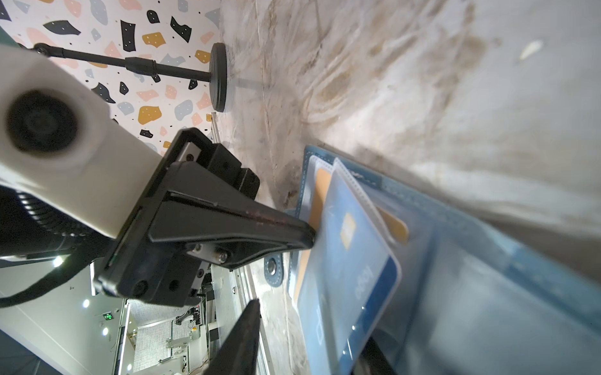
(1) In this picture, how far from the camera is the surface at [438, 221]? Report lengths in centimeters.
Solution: About 6.1 cm.
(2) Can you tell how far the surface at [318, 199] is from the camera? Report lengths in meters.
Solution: About 0.108 m.
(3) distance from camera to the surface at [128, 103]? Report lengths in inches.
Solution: About 20.5 in.
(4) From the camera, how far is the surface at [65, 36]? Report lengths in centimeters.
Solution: About 41.8 cm.
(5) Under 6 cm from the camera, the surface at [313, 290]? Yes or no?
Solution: No.
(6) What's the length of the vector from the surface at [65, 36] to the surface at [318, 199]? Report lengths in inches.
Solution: About 24.7 in.
